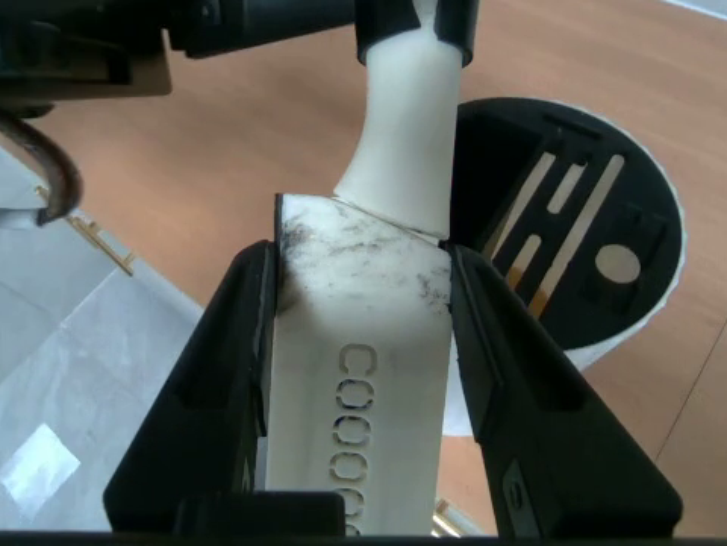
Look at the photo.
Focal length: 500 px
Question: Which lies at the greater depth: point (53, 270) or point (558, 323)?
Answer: The more distant is point (53, 270).

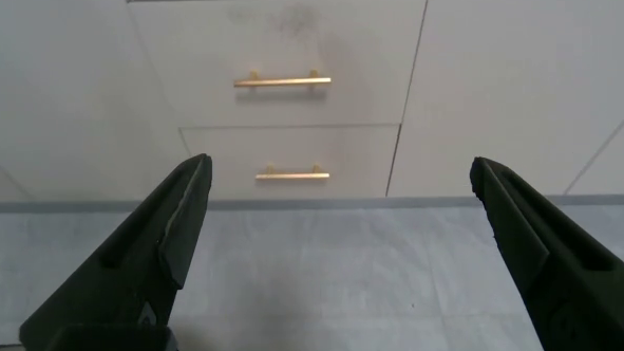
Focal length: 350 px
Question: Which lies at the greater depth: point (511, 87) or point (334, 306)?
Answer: The more distant is point (334, 306).

